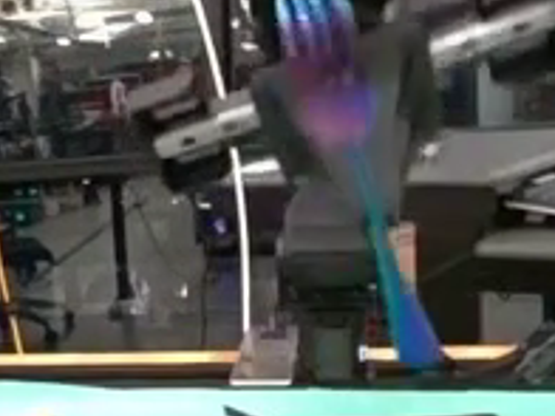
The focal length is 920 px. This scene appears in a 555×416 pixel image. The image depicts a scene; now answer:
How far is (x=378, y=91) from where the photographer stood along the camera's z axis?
0.39 m

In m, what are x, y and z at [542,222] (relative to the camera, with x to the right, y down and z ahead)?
(0.298, 0.021, 1.168)

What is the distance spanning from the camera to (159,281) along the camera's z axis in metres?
3.72

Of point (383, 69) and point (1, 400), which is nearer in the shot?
point (383, 69)

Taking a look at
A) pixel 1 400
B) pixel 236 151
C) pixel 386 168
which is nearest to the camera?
pixel 386 168

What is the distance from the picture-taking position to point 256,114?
41.0cm

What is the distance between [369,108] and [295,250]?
373 mm

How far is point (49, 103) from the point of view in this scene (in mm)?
3710

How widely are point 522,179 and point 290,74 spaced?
2.781 feet

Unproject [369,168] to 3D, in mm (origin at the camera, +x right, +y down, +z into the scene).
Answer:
(33, -14, 373)

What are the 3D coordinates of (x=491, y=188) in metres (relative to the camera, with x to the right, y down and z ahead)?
(0.236, -0.018, 1.146)

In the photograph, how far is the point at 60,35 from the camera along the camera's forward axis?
3.71 m

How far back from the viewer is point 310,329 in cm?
77.8

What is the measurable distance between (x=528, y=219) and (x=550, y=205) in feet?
0.10

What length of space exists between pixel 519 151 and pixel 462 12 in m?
0.97

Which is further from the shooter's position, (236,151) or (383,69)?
(236,151)

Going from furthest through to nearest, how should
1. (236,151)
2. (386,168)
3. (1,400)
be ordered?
(1,400), (236,151), (386,168)

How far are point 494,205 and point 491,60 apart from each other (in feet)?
2.45

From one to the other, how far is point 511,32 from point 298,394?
416 millimetres

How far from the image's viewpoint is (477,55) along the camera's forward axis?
411 millimetres

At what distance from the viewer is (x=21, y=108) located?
3.69 m

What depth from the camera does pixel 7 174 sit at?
349.5 centimetres
